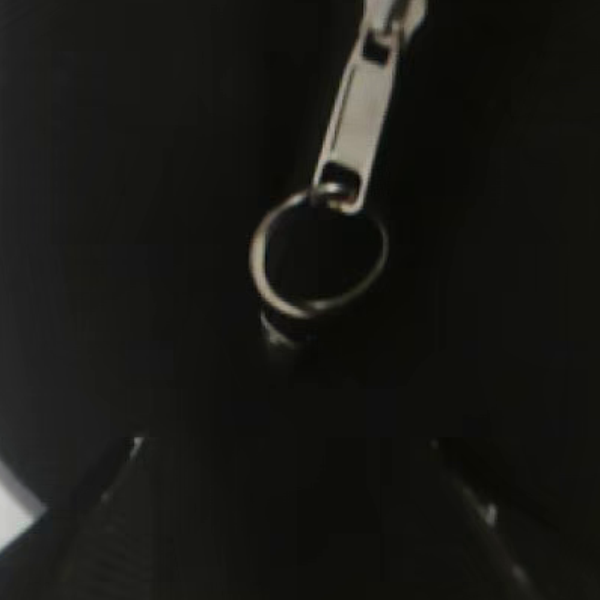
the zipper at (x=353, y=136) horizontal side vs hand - Right
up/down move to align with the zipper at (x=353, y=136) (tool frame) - Up 2.3 inches
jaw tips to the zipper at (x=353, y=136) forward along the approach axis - 0.7 inches
